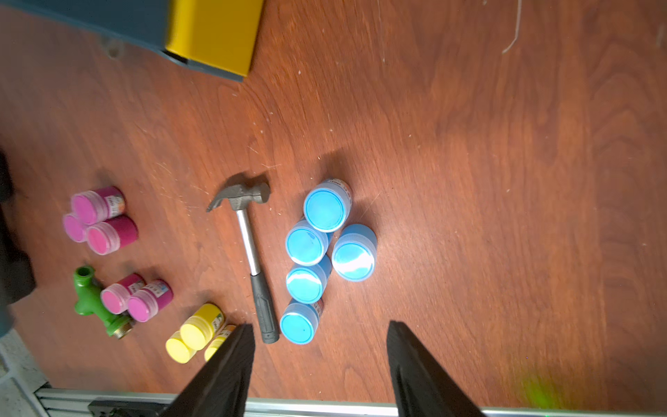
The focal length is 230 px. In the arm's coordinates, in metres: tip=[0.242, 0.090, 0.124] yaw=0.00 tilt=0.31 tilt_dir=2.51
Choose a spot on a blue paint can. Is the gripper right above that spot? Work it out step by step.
Blue paint can: pixel (355, 249)
Spot straight below the gripper: (351, 248)
Error right in the picture ≈ 0.003 m
Error up in the picture ≈ -0.001 m
Picture right, in the arm's axes = (cos(yaw), sin(yaw)) = (cos(0.00), sin(0.00)) = (1.000, 0.000)
Picture up, in the arm's axes = (-sin(yaw), cos(yaw)) = (0.000, 1.000)
Move = error right × picture right + error up × picture up = 0.003 × (1.000, 0.000) + (-0.001) × (0.000, 1.000) = (0.003, -0.001) m
Goal = tip + move = (0.242, 0.090) + (0.003, -0.001) = (0.245, 0.089) m
Length of the move = √(0.003² + (-0.001)²) = 0.003 m
Lined up (within 0.02 m)? 0.003 < 0.02, so yes
